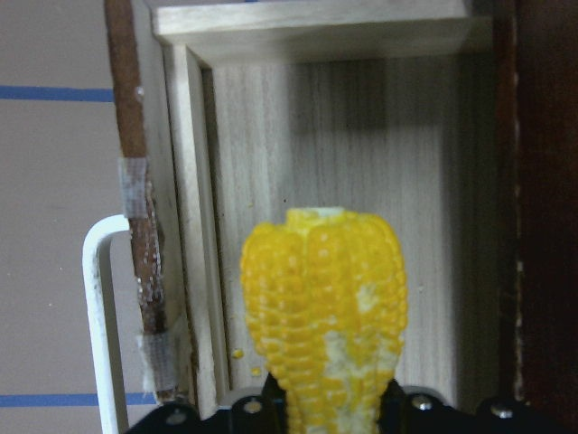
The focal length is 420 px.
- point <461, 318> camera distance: 212 millimeters
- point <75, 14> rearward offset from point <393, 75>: 118 millimeters
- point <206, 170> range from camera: 186 millimeters
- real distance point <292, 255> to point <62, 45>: 300 millimeters
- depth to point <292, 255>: 117 millimeters
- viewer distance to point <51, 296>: 330 millimeters
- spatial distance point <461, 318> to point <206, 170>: 146 millimeters
